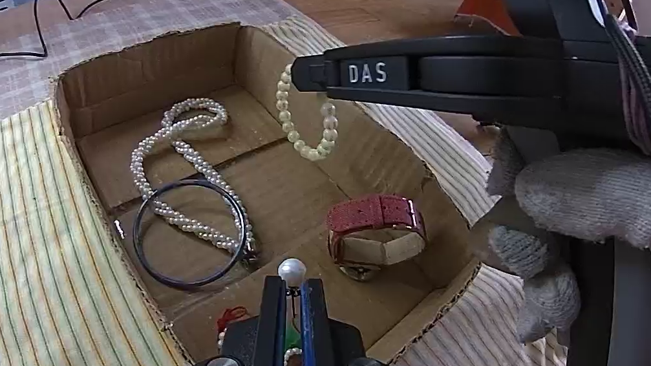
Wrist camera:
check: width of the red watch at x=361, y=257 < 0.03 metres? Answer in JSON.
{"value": false}
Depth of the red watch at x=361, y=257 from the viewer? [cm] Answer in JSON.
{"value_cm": 23.9}
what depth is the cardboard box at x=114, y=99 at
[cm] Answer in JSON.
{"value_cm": 27.7}
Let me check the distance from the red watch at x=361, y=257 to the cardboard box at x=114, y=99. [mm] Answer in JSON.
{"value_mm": 212}
